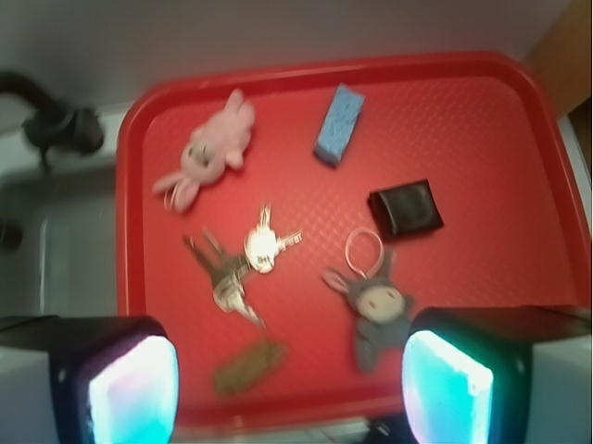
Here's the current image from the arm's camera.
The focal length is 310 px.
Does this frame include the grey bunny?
yes
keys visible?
yes
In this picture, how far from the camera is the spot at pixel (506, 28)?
9.8 inches
